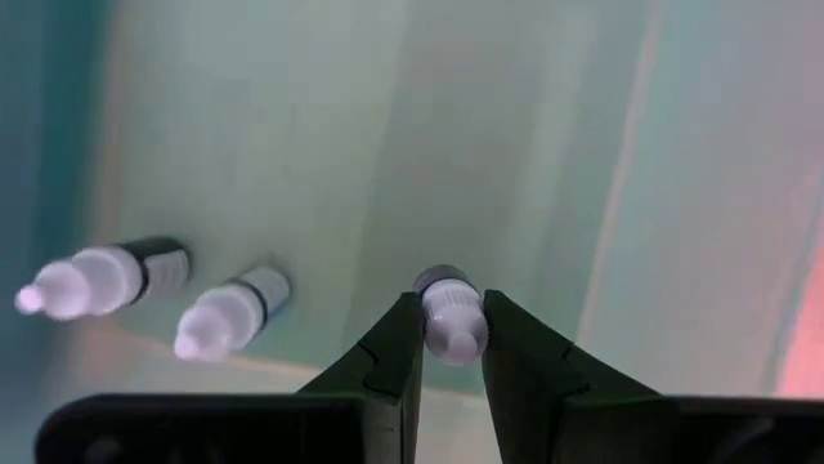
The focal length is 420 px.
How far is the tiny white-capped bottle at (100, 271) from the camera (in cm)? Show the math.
Physical size ~ 1.8 cm
Edge pixels: (96, 246), (107, 312)
Apparent size = sqrt((107 - 96)**2 + (312 - 246)**2) = 67 px
Depth = focal length * physical size / apparent size = 420 * 1.8 / 67 = 11.3 cm
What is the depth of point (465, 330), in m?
0.09
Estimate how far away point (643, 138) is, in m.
0.14
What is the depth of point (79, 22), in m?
0.13
